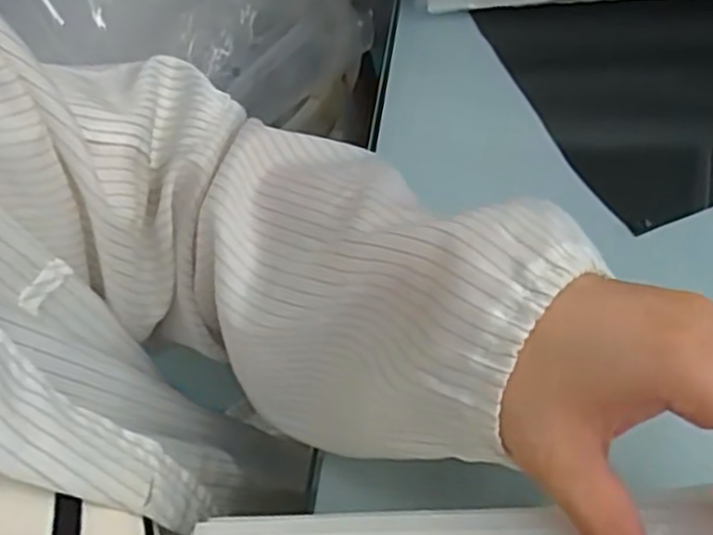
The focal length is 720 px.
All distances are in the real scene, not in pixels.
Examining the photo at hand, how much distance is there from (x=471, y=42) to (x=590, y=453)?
13.62 inches

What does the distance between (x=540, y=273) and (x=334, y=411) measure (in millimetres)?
112

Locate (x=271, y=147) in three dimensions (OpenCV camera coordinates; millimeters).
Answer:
(-36, -55, 337)

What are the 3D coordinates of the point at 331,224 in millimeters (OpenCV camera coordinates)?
(-7, -17, 286)

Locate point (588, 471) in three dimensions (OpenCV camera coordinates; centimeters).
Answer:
(7.1, 6.2, 21.6)

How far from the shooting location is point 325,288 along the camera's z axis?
265mm

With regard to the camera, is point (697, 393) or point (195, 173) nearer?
point (697, 393)

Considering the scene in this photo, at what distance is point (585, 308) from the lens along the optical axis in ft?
0.705

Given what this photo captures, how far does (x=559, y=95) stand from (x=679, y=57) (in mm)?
96

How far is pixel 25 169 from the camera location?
283 millimetres

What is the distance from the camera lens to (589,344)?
20.7cm

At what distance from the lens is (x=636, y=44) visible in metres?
0.496

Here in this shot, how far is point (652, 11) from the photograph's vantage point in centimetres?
47.3

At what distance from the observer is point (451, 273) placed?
0.229 meters

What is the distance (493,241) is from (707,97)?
0.385 meters

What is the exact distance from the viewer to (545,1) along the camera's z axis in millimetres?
480

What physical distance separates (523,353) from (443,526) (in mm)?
79

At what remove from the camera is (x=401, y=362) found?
0.242 m

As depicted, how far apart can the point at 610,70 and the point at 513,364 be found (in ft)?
1.242
